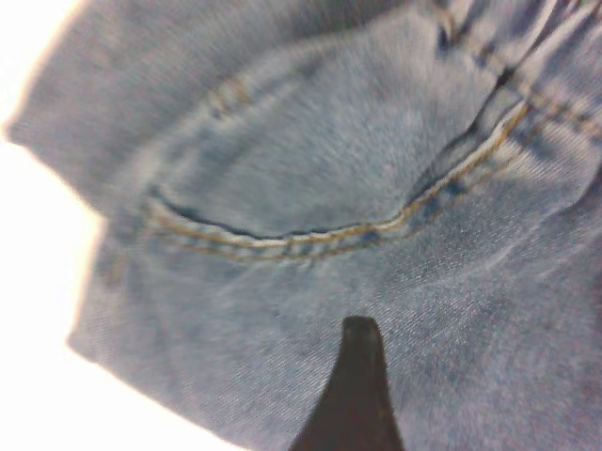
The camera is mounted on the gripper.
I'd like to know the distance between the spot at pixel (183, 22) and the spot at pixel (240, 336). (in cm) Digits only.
11.9

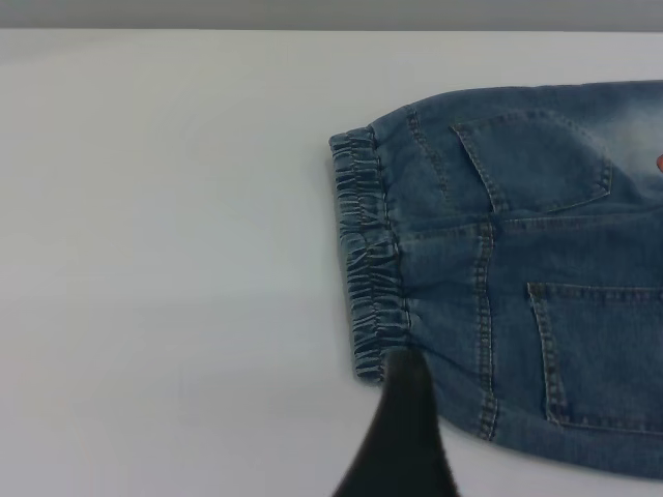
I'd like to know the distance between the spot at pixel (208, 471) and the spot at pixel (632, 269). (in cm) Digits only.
36.7

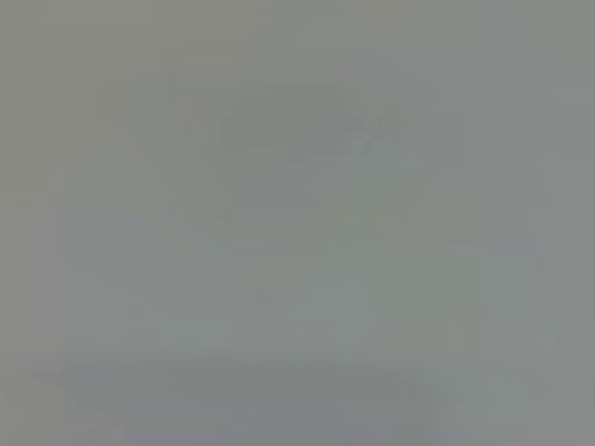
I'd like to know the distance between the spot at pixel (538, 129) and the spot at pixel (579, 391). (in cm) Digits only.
18.0

